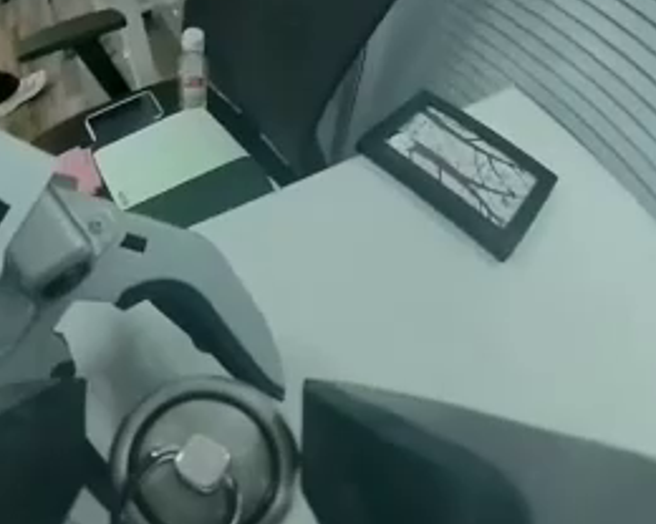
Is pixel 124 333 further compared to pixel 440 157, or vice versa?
pixel 440 157

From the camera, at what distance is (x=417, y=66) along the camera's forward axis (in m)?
0.600

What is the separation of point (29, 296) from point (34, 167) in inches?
1.68

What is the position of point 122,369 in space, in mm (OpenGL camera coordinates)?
(-131, -76, -226)

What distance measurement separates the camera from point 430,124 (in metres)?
0.360

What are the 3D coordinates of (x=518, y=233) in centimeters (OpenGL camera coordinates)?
(15.6, 2.0, -31.8)

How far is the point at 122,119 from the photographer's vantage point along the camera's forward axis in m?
0.702

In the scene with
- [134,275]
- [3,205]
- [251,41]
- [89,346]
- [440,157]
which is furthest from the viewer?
[251,41]

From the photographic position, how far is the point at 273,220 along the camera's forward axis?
295 mm

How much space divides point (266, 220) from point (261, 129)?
40.3 cm

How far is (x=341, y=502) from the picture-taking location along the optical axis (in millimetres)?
83

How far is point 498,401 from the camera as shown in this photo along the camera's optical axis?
0.270 m

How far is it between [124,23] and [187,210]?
558 millimetres

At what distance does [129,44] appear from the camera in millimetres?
892

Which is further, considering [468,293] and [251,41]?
[251,41]

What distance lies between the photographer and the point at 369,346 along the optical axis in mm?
270

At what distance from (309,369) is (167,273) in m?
0.143

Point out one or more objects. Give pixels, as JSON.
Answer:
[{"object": "lid", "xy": [198, 477]}]
